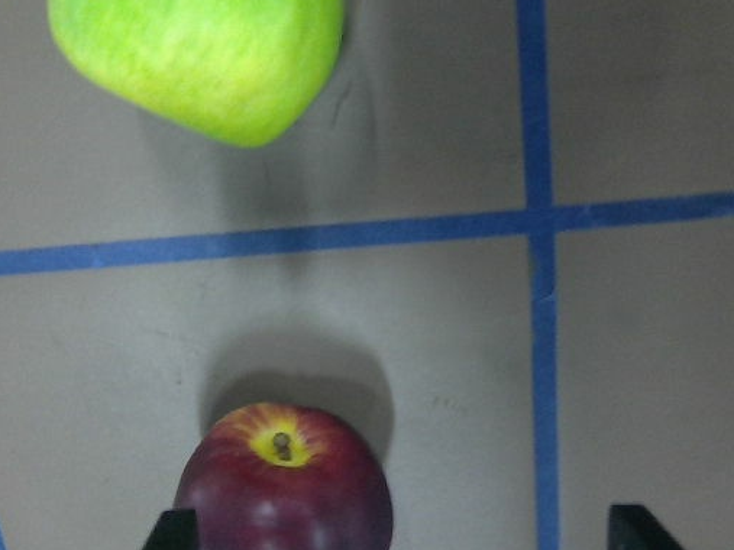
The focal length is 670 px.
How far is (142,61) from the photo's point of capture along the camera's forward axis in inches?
6.52

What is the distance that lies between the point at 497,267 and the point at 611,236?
0.044m

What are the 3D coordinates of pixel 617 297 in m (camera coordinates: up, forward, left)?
(-0.009, 0.263, -0.097)

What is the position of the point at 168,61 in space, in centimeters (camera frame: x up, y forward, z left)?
(5.3, 16.5, 4.9)

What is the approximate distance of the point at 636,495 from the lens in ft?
0.944

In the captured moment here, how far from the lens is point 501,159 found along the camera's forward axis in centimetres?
24.7

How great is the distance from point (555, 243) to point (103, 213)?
171 mm

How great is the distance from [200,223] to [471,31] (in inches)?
4.71

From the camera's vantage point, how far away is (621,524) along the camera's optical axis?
13.8 cm

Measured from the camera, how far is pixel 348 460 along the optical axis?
0.231 m

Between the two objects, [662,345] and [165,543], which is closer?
[165,543]

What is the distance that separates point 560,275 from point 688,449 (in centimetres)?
9.6

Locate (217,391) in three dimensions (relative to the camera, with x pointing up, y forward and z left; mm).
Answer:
(-47, 271, 61)

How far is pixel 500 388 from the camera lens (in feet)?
0.894

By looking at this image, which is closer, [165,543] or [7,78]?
[165,543]

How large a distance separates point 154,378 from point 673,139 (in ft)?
0.715

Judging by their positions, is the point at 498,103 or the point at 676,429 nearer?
the point at 498,103

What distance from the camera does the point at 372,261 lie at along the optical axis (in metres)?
0.257

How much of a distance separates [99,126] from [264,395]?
4.76 inches

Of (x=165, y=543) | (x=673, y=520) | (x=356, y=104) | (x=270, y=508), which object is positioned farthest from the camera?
(x=673, y=520)

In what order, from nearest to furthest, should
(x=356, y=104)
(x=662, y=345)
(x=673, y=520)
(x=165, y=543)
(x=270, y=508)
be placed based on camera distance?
(x=165, y=543)
(x=270, y=508)
(x=356, y=104)
(x=662, y=345)
(x=673, y=520)

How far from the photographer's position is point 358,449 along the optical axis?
0.786ft

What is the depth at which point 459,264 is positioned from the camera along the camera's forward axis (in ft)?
0.846
